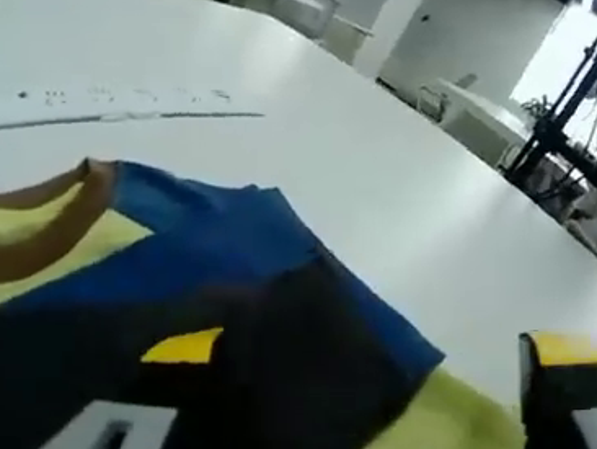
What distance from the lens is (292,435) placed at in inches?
4.37

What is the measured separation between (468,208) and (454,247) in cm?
11.2

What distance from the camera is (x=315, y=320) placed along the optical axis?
0.152m

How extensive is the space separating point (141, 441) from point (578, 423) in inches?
3.73

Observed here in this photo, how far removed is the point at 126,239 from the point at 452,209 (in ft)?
1.031

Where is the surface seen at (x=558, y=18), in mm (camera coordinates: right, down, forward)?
(3299, -2704, 2940)

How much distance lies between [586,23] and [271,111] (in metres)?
5.027

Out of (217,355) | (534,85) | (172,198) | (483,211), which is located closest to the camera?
(217,355)

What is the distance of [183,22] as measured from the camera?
1.604ft

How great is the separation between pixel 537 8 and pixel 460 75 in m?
1.546

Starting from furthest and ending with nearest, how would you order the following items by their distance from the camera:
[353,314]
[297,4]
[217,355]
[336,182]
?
[297,4]
[336,182]
[353,314]
[217,355]

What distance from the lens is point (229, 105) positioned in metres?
0.317

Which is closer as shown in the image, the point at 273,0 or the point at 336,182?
the point at 336,182

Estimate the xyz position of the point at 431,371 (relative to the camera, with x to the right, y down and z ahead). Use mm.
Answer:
(60, 72, 146)

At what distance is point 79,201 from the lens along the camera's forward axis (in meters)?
0.148

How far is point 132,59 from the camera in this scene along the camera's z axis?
308 mm

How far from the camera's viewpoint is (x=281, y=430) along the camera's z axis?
0.111 meters

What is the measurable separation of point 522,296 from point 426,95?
2872 mm

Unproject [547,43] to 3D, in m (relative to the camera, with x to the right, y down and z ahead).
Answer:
(3.170, -2.375, 3.169)

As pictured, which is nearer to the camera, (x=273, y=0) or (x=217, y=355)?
(x=217, y=355)

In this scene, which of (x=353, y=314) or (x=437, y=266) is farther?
(x=437, y=266)

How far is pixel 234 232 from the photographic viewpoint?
18.7 cm

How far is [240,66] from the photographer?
421 millimetres
